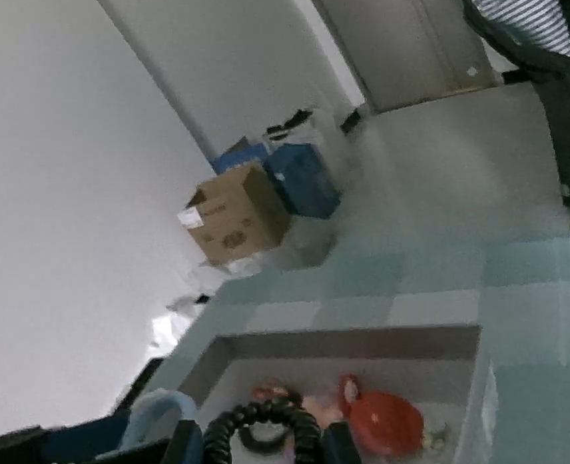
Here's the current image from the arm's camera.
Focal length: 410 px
From where the picture was taken, the surface at (158,221) is about 1.3 meters away.
From the lens, the surface at (449,199) is about 1.3 meters away.
The segment joining the surface at (158,221) and the surface at (238,224) has a length of 0.3 meters.
